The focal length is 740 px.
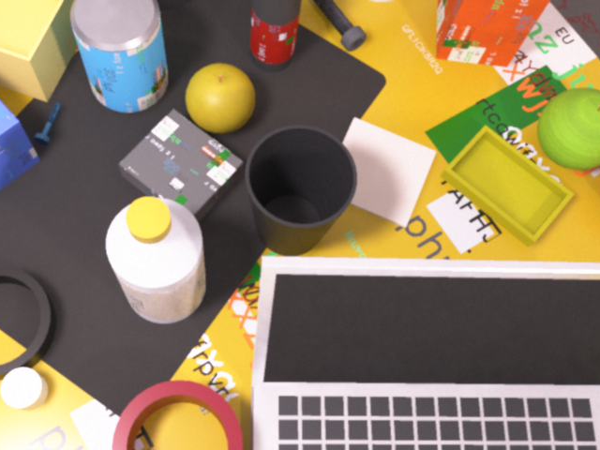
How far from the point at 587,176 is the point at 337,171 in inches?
10.67

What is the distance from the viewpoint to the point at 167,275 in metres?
0.53

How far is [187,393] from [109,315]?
11.3 cm

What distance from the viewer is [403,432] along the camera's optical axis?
23.96 inches

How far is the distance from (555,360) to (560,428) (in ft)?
0.24

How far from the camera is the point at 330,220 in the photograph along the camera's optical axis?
22.20 inches

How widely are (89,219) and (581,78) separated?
1.669ft

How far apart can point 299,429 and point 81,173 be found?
0.30 meters

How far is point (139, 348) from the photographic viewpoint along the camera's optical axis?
624 mm

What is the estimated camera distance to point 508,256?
68.7 cm

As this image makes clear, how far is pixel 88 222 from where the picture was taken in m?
0.66

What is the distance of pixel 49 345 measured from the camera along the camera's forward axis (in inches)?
24.13

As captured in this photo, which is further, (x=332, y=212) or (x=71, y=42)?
(x=71, y=42)

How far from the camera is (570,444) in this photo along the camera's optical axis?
61.9 centimetres

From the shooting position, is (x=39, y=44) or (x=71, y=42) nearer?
(x=39, y=44)

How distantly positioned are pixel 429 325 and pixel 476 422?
13.7cm

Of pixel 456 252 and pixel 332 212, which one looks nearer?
pixel 332 212

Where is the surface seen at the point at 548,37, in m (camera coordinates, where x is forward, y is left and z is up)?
(0.779, -0.258, 0.195)

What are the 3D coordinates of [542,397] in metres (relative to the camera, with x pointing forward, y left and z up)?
(0.631, -0.204, -0.145)

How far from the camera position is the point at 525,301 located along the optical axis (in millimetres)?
506

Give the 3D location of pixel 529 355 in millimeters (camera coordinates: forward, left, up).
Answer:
(578, -177, -101)
